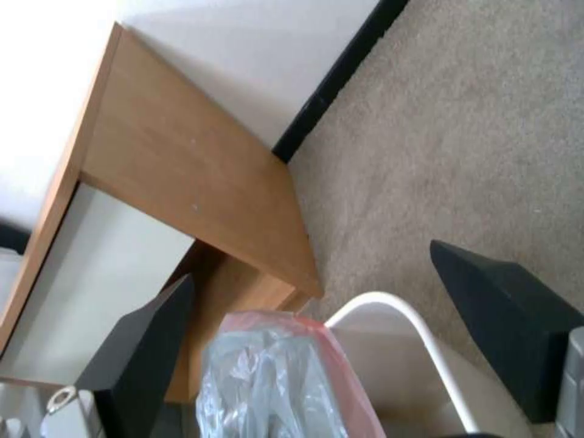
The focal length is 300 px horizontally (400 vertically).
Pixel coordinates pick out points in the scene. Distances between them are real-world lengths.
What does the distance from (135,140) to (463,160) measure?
1.596ft

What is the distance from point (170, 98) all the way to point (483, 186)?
522mm

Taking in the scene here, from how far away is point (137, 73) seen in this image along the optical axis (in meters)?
0.485

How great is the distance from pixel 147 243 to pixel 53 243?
10.3 cm

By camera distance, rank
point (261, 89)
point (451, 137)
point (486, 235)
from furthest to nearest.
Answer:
point (261, 89)
point (451, 137)
point (486, 235)

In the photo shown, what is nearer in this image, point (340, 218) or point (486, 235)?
point (486, 235)

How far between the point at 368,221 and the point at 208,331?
42.1 cm

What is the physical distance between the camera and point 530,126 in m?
0.408

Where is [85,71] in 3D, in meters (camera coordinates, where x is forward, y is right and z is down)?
(0.556, -0.394, -0.210)

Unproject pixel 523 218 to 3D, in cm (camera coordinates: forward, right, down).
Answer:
(38.6, 30.4, -0.1)

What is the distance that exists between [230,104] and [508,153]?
523 millimetres

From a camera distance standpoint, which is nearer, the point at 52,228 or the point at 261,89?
the point at 52,228

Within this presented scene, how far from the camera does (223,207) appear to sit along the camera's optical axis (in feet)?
1.571

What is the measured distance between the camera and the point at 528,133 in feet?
1.341

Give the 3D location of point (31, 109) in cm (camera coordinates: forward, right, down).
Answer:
(56.9, -50.8, -15.9)

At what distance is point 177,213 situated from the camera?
39.4cm

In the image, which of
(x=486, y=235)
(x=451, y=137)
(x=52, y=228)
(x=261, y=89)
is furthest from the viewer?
(x=261, y=89)

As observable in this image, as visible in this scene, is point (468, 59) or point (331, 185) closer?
point (468, 59)

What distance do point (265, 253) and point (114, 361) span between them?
1.388 feet

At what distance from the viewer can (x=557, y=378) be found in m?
0.075

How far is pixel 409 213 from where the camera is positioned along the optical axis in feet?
1.644

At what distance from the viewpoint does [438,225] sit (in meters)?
0.461

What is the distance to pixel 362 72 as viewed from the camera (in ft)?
2.196
